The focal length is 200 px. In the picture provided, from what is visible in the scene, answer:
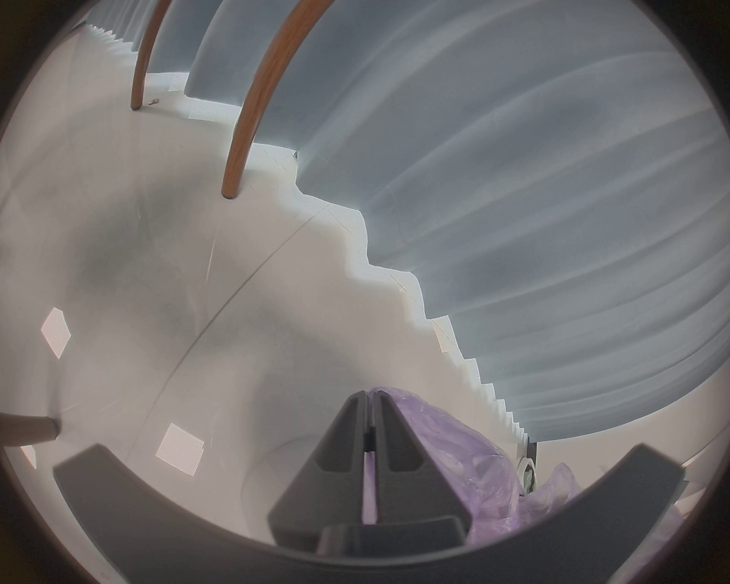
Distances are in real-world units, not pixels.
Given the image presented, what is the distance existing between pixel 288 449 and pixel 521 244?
522mm

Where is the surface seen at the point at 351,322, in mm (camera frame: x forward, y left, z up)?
(375, 26, -56)

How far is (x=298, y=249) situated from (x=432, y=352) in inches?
17.87

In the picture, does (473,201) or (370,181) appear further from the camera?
(370,181)

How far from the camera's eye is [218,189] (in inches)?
10.14

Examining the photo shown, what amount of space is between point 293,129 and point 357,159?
161 millimetres

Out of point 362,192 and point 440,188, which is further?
point 362,192

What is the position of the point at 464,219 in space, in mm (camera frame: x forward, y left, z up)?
(296, -165, 122)

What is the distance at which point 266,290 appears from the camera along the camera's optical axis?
0.908ft

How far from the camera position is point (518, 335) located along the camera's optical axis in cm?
45.2

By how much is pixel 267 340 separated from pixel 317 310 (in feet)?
0.327

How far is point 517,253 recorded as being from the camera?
1.063ft

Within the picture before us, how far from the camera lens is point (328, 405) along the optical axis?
28.8 cm

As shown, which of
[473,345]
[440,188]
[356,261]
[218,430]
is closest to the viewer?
[218,430]

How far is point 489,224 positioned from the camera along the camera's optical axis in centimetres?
32.7

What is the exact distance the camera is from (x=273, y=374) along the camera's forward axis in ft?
0.807

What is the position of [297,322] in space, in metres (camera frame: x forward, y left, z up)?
(0.297, 0.106, -0.046)

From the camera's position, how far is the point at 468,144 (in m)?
0.244

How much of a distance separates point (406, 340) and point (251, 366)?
0.356m

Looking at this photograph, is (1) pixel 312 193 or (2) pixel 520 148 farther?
(1) pixel 312 193

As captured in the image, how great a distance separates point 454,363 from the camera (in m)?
0.608

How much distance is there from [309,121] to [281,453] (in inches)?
21.57

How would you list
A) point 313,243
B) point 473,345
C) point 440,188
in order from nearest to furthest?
point 440,188, point 313,243, point 473,345
